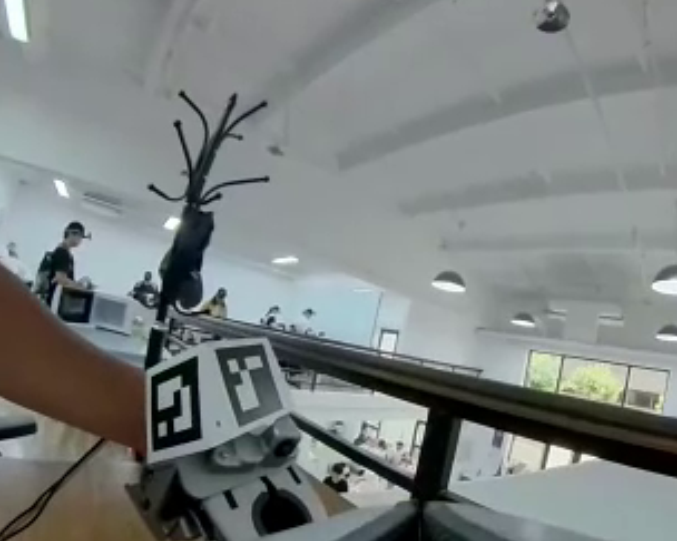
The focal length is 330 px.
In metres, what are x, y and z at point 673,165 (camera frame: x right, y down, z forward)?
(4.431, -1.717, 3.244)

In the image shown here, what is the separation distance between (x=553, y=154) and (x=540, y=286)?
154.11 inches

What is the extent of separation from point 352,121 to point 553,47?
119.67 inches

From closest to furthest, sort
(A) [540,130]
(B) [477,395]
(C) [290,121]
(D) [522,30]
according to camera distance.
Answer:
(B) [477,395] < (D) [522,30] < (A) [540,130] < (C) [290,121]

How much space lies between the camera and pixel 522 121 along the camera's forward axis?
13.114 ft

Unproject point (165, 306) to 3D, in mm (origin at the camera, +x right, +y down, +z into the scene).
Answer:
(-653, 116, 1251)

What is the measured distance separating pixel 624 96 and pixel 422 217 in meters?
4.480

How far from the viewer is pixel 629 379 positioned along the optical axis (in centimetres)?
605.6

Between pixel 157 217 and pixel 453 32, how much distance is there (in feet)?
24.850

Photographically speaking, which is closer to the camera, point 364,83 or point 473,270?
point 364,83

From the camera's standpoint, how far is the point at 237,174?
6802 millimetres

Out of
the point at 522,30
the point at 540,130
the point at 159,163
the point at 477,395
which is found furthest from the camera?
the point at 159,163

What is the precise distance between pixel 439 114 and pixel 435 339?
4.825 meters

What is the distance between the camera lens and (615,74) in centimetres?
272.8

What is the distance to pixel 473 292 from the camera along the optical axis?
7.561 m

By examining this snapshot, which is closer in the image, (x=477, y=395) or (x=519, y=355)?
(x=477, y=395)

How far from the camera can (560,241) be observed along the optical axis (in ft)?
19.247

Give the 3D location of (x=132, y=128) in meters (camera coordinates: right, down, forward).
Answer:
(-3.762, -2.637, 5.862)

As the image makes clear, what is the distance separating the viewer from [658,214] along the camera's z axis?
13.246 feet

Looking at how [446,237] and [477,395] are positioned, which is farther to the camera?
[446,237]

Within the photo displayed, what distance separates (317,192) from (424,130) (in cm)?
281.5

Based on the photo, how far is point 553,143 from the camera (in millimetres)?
4101

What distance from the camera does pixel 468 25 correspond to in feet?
10.043
